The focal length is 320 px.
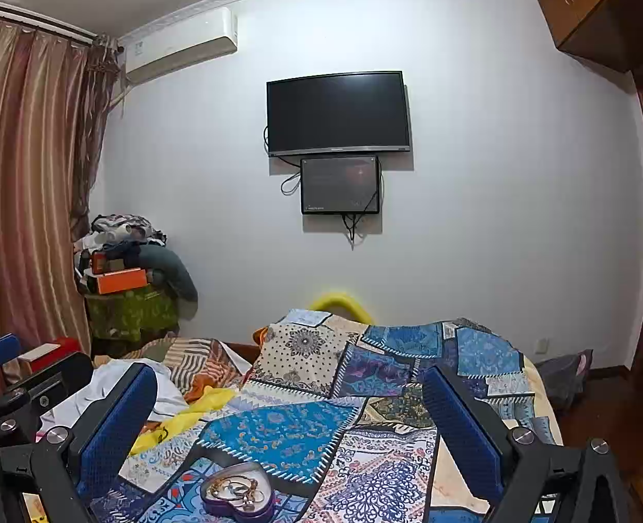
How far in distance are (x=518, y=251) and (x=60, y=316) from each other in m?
2.577

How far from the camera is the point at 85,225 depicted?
69.60 inches

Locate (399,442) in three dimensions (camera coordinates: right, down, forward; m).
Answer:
(0.135, 0.289, 0.449)

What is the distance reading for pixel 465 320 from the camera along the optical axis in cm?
97.4

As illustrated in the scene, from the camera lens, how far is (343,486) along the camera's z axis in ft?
1.207

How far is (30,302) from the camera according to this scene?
122.3 cm

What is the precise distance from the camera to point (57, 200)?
1.425 meters

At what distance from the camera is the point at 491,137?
55.80 inches

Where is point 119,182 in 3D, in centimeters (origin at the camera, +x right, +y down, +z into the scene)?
(-141.8, -58.9, 189.6)

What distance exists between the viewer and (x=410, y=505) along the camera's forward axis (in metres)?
0.292

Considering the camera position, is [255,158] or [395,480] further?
[255,158]

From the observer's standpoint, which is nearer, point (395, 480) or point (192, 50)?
point (395, 480)

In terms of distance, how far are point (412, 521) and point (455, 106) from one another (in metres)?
1.716

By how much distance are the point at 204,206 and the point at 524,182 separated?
5.952 ft

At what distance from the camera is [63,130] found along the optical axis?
145.7 centimetres

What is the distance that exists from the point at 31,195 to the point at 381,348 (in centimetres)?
199.3

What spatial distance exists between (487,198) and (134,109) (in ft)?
7.588

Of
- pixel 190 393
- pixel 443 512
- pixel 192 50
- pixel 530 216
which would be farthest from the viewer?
pixel 192 50

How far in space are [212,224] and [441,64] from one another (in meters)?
1.603

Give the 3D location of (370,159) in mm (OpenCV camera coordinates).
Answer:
(245, -496, 1499)

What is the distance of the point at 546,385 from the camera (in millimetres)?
1277

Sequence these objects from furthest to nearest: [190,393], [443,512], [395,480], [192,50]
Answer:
[192,50], [190,393], [395,480], [443,512]

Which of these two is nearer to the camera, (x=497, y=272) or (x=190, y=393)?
(x=190, y=393)
